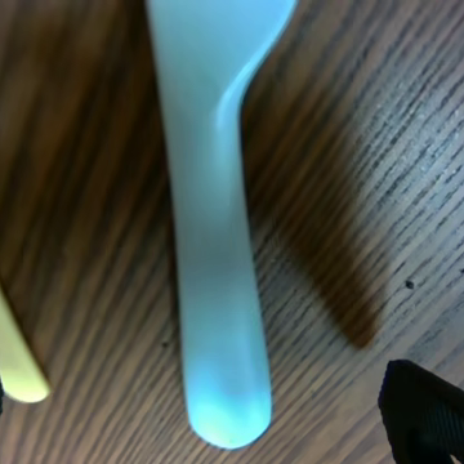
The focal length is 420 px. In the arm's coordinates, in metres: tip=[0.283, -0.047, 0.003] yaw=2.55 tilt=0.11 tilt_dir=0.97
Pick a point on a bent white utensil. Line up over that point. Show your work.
Bent white utensil: at (215, 36)
Where the gripper would land: (183, 365)
Offset right in the image ≈ 0.005 m
Offset up in the image ≈ 0.072 m
Image right, in the arm's axes = (cos(yaw), sin(yaw)) = (cos(2.55), sin(2.55)) = (-0.830, 0.558)
Image up, in the arm's axes = (-sin(yaw), cos(yaw)) = (-0.558, -0.830)
Move = offset right × image right + offset up × image up = 0.005 × (-0.830, 0.558) + 0.072 × (-0.558, -0.830) = (-0.044, -0.057) m
Goal = tip + move = (0.283, -0.047) + (-0.044, -0.057) = (0.239, -0.104) m
Length of the move = √((-0.044)² + (-0.057)²) = 0.072 m
Lined up before moving (within 0.02 m)? 0.072 ≥ 0.02, so no
